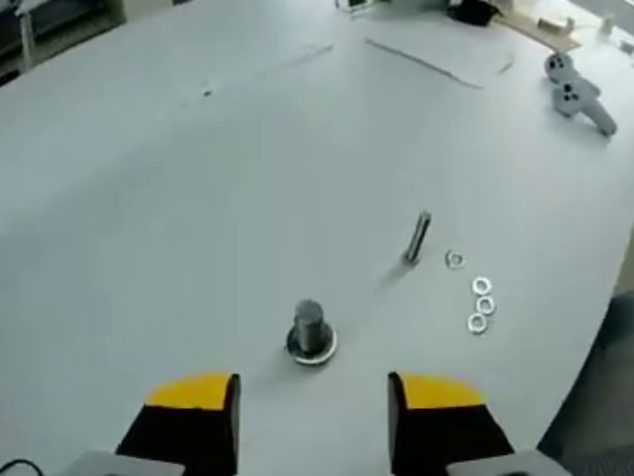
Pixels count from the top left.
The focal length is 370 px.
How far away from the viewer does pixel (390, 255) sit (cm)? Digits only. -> 33.2
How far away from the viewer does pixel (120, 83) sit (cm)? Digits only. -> 55.9
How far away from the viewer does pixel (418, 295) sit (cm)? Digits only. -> 30.6
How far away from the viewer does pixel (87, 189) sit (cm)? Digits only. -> 38.8
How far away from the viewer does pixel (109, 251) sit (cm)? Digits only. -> 33.2
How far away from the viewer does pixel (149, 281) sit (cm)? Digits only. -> 31.2
